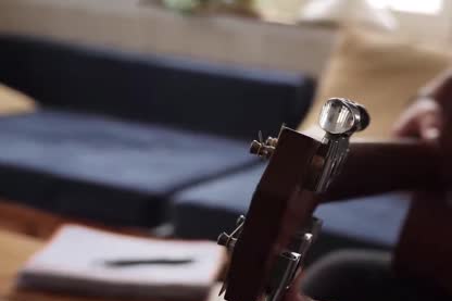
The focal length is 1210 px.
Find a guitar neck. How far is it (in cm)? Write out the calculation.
Position in the image: (387, 168)
Edges: (331, 183), (439, 159)
Span in the image = sqrt((439 - 331)^2 + (183 - 159)^2) = 111 px
Actual span ≈ 10.8 cm
Distance from the camera = focal length * actual span / span in the image = 1210 * 10.8 / 111 = 117.7 cm
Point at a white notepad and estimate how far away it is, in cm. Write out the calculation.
Position in the image: (128, 281)
Edges: (26, 264), (220, 268)
Span in the image = sqrt((220 - 26)^2 + (268 - 264)^2) = 194 px
Actual span ≈ 20.7 cm
Distance from the camera = focal length * actual span / span in the image = 1210 * 20.7 / 194 = 129.1 cm
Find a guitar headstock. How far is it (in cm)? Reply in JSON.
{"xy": [285, 211], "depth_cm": 80.5}
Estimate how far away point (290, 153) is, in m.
0.799
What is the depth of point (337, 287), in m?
1.294
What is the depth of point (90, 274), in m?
1.284
